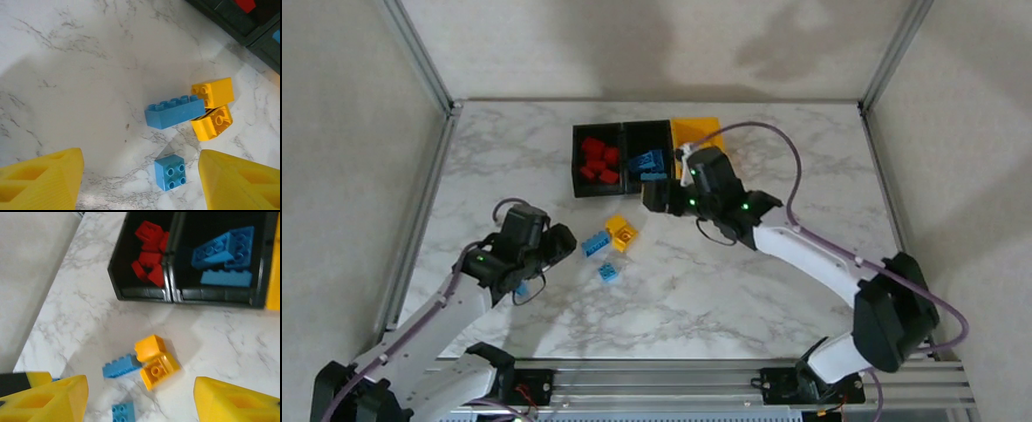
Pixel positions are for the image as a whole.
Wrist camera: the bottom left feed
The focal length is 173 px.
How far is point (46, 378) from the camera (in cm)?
23.5
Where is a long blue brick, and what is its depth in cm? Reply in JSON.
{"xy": [121, 366], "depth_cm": 28.7}
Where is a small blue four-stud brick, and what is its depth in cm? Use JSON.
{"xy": [123, 412], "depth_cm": 26.7}
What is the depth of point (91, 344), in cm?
38.6
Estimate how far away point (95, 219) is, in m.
0.56
